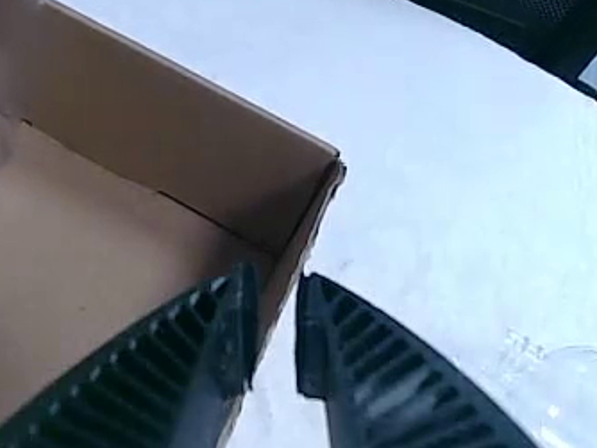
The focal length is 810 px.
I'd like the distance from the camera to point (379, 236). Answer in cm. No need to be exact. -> 31 cm
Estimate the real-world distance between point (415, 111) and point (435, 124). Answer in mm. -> 11 mm
